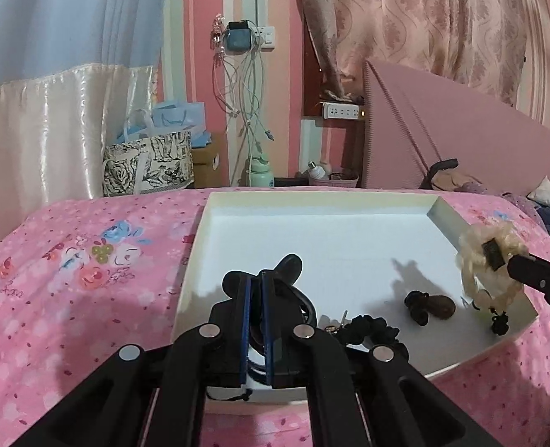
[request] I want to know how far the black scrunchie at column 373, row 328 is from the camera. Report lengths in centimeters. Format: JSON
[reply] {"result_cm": 17.0}
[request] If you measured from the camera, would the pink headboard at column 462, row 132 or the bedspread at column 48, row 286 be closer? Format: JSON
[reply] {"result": "bedspread"}
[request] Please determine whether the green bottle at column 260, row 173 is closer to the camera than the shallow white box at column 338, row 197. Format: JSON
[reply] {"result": false}
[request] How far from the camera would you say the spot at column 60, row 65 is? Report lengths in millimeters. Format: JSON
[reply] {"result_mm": 269}
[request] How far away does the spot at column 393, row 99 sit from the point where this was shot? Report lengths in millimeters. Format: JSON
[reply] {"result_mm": 816}
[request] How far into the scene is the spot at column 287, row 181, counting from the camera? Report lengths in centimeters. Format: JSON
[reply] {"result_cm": 104.3}
